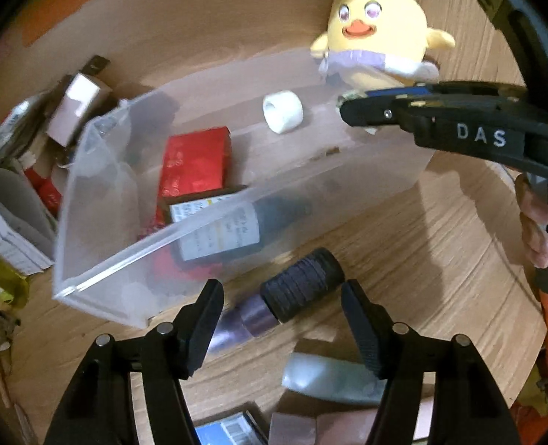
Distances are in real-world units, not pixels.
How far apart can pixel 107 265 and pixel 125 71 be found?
0.884 feet

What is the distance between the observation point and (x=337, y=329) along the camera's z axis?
123mm

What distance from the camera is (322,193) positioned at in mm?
109

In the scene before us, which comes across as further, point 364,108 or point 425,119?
point 364,108

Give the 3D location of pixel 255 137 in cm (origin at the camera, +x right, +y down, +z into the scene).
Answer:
(-1.9, -8.7, 22.1)

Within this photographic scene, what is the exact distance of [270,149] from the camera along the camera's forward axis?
0.21 metres

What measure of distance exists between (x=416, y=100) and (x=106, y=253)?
0.18 metres

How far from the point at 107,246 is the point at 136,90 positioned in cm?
22.9

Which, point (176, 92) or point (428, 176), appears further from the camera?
point (428, 176)

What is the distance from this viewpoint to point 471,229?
5.92 inches

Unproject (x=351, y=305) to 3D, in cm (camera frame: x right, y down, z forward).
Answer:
(3.5, 3.8, 9.4)

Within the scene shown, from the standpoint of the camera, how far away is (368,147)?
0.10 metres

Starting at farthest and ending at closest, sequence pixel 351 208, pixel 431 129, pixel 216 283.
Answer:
1. pixel 351 208
2. pixel 216 283
3. pixel 431 129

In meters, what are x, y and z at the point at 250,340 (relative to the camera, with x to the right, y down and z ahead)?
(-0.014, 0.071, 0.123)

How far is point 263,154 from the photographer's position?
20.6 centimetres

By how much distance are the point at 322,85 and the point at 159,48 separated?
0.698ft

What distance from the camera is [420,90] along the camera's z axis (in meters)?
0.11

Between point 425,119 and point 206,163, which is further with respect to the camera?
point 206,163

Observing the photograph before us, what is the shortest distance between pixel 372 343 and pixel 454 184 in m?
0.21

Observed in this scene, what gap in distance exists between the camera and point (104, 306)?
8.5 centimetres

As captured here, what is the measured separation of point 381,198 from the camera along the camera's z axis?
6.37 inches

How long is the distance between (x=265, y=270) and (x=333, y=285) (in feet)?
0.17

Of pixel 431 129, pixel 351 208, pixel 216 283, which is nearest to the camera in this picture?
pixel 431 129
